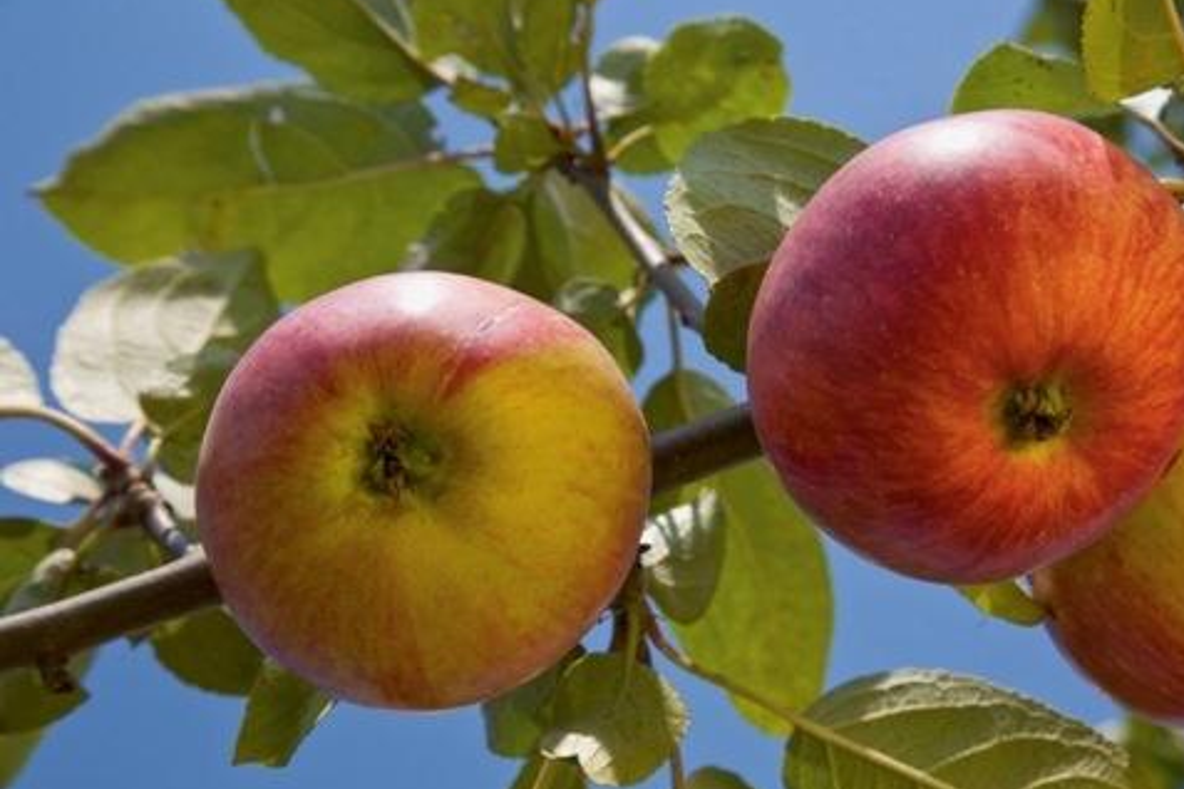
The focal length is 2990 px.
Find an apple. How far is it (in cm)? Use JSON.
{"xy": [981, 346], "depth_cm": 40.6}
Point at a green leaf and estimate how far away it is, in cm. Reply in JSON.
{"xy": [261, 184], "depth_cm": 61.1}
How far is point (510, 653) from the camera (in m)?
0.421
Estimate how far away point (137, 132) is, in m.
0.604
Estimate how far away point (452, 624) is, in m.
0.417
